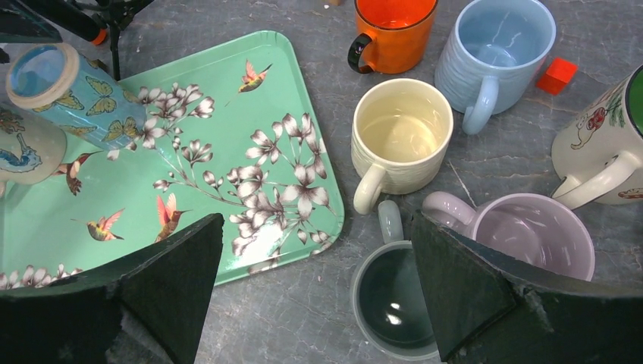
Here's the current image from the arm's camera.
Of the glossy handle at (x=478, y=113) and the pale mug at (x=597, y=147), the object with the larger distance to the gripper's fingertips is the pale mug.
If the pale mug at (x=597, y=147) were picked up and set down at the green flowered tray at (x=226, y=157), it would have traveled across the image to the left.
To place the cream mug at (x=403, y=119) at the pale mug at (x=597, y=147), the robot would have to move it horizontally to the right in the image.
